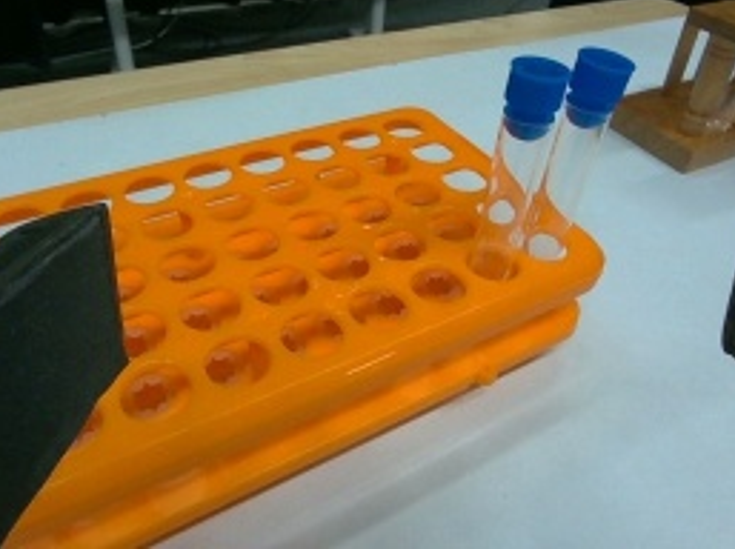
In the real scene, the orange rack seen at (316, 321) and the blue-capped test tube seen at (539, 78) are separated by 4 inches, point to point.
